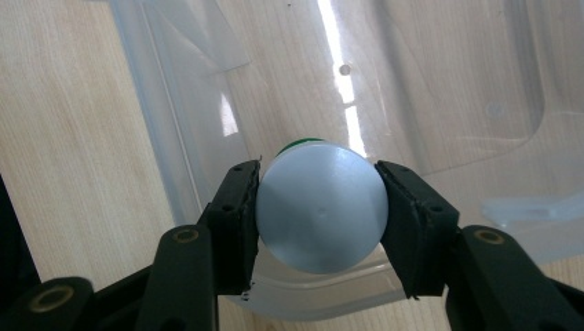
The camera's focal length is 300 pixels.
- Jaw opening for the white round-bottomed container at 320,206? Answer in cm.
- 3.8cm
